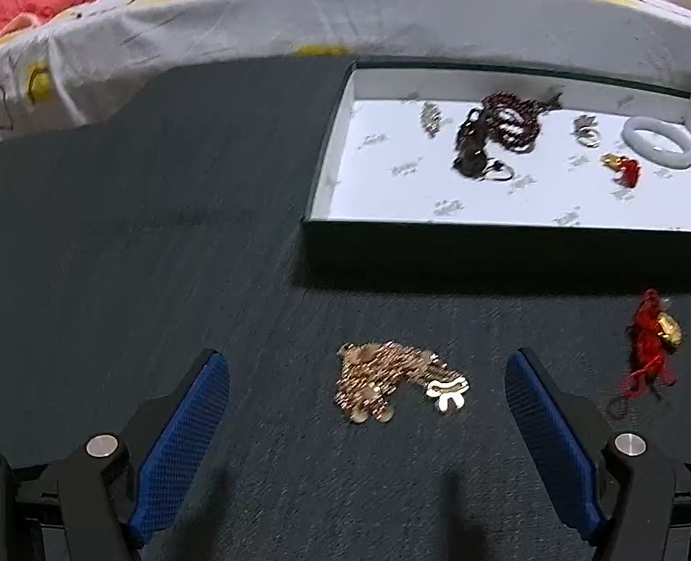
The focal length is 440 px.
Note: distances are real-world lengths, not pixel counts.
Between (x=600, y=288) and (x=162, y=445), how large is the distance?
0.204m

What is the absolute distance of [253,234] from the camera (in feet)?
0.794

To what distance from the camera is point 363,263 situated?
0.207 meters

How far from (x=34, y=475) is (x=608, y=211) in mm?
291

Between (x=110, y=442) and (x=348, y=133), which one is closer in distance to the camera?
(x=110, y=442)

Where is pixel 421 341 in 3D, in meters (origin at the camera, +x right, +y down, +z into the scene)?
(0.032, 0.026, 0.188)

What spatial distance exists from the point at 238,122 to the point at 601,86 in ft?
1.026

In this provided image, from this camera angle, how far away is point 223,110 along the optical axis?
365mm

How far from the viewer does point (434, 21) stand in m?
0.475

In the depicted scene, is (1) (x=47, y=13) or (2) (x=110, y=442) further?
(1) (x=47, y=13)

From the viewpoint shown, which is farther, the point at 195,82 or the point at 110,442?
the point at 195,82

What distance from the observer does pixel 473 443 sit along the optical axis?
0.505 ft

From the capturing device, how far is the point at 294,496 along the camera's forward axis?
14.6cm

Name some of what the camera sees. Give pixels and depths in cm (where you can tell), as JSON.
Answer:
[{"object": "gold chain", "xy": [393, 382]}, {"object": "counter", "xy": [81, 282], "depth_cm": 22.5}]

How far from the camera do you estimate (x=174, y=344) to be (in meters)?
0.194

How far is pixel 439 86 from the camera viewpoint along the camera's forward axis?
0.332m

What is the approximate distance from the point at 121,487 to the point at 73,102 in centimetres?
78.1

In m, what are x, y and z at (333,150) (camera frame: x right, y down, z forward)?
(-0.008, -0.079, 0.262)
